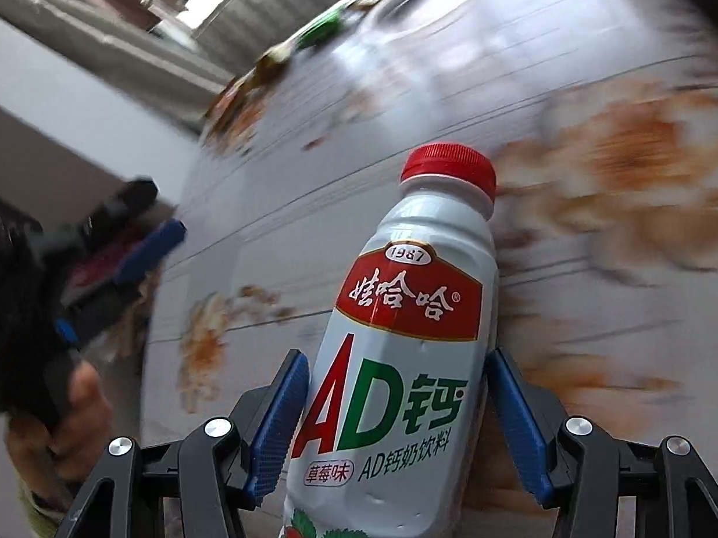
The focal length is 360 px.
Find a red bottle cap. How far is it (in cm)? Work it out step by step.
Location: (452, 159)
Endpoints: (408, 157), (495, 176)
Size in the image = √((495 - 408)² + (176 - 157)²) = 89 px
Real size ≈ 3.7 cm
Depth = focal length · real size / size in the image = 360 · 3.7 / 89 = 15.0 cm
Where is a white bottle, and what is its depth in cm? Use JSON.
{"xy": [381, 452], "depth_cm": 8.9}
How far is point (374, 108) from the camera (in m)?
0.260
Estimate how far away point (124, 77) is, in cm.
83.5
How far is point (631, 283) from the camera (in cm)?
12.3
